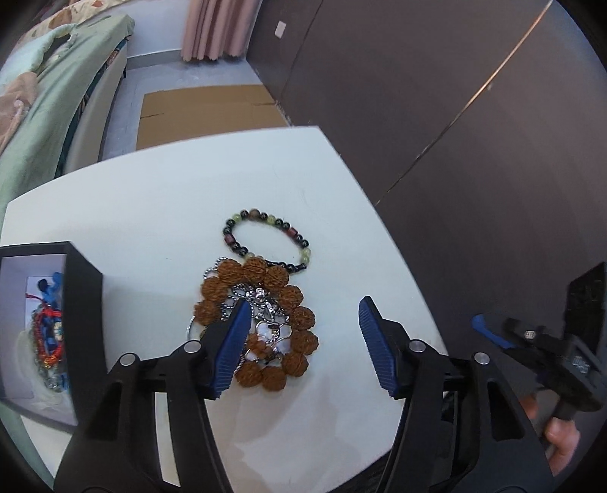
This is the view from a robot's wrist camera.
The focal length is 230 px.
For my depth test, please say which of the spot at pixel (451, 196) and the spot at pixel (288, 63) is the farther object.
the spot at pixel (288, 63)
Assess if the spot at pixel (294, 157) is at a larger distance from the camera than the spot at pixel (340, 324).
yes
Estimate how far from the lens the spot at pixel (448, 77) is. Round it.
37 cm
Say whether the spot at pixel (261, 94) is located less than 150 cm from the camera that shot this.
yes
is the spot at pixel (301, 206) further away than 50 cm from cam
no
